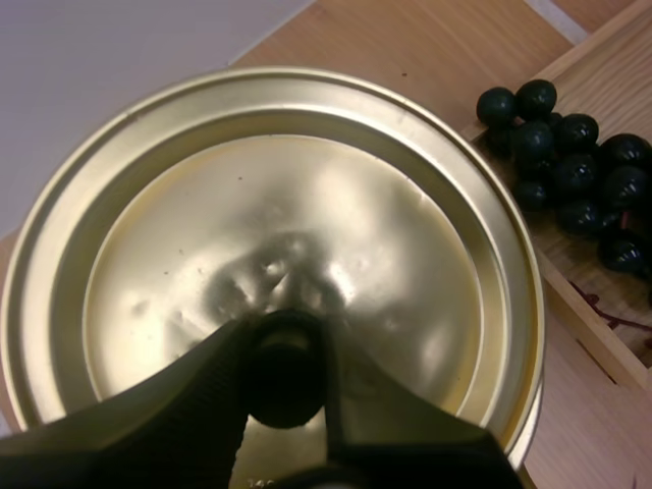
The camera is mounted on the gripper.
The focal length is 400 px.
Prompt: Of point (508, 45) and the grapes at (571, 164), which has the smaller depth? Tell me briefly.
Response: Depth-wise, of point (508, 45) and the grapes at (571, 164), the nearer is the grapes at (571, 164).

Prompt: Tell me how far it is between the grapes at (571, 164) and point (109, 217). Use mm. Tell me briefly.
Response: Going straight from the grapes at (571, 164) to point (109, 217) covers 208 mm.

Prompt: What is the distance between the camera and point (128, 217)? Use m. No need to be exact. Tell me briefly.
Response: From the viewpoint of this photo, point (128, 217) is 0.15 m away.

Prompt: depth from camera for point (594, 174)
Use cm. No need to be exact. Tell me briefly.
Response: Looking through the camera, point (594, 174) is about 19 cm away.

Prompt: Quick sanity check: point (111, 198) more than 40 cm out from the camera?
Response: No.

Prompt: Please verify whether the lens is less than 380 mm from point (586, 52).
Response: Yes.

